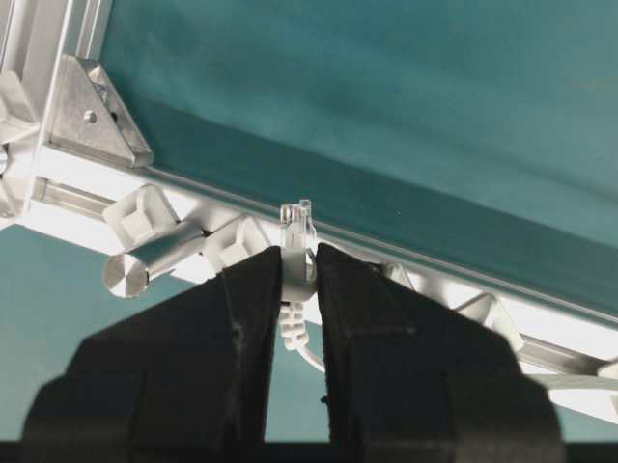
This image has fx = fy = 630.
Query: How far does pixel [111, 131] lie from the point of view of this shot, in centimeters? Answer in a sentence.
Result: The depth of pixel [111, 131] is 20.5 cm.
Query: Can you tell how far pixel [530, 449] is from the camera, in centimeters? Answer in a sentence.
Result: The camera sees pixel [530, 449] at a depth of 6.8 cm.
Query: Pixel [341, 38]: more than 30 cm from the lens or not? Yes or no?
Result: No
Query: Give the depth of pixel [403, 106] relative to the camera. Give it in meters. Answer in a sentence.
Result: Pixel [403, 106] appears at a camera distance of 0.219 m.
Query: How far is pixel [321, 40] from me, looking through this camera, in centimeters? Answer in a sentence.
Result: Looking through the camera, pixel [321, 40] is about 21.9 cm away.
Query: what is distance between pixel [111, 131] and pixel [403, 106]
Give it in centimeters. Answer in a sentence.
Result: The real-world distance between pixel [111, 131] and pixel [403, 106] is approximately 9.9 cm.
